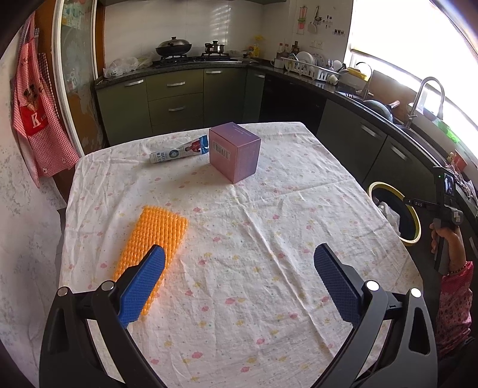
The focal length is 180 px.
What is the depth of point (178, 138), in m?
0.38
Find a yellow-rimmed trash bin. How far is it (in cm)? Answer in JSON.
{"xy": [385, 193], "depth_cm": 46.3}
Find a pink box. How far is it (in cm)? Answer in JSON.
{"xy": [234, 148], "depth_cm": 27.3}
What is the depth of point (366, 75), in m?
0.89
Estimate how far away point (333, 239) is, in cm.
25.6
